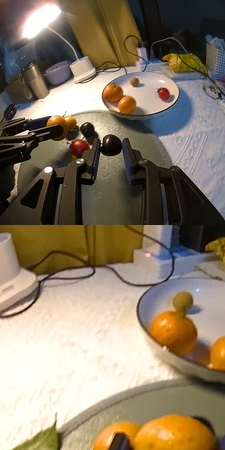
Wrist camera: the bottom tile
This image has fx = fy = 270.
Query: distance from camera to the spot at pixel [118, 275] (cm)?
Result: 40.2 cm.
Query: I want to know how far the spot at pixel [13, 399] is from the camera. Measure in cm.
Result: 21.2 cm.
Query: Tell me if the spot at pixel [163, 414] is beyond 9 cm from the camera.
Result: Yes.
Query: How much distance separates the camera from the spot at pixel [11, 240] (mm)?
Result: 344 mm.
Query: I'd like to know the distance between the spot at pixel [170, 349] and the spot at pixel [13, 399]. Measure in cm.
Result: 14.2 cm.
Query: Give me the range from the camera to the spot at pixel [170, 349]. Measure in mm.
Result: 223 mm.
